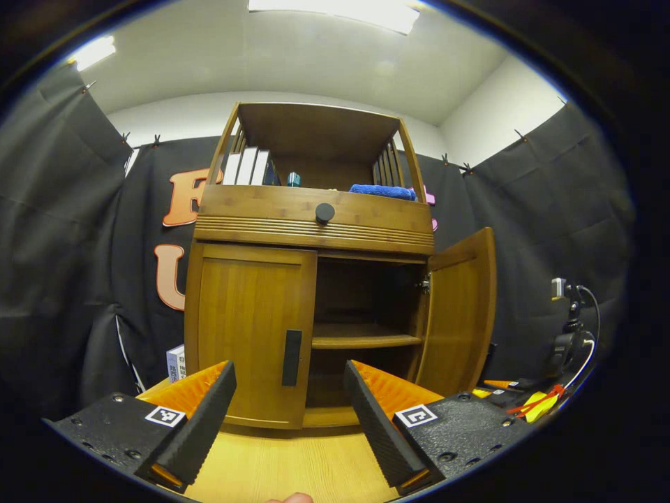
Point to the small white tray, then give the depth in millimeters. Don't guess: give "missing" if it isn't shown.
missing
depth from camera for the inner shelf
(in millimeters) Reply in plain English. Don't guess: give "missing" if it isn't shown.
The inner shelf sits 490 mm from the camera.
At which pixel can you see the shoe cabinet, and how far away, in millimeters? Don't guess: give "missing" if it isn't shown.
(311, 279), 448 mm
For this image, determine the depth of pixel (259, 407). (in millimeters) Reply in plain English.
The distance from the camera to pixel (259, 407) is 369 mm.
